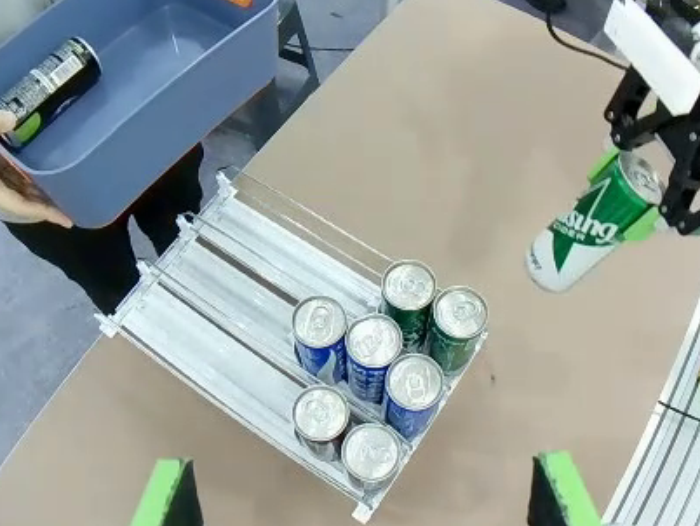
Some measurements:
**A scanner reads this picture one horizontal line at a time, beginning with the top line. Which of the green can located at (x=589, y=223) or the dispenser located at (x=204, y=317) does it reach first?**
the green can

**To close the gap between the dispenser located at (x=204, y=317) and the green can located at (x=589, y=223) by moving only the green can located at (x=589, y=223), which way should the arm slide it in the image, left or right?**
left

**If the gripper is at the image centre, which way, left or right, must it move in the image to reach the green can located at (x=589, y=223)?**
right

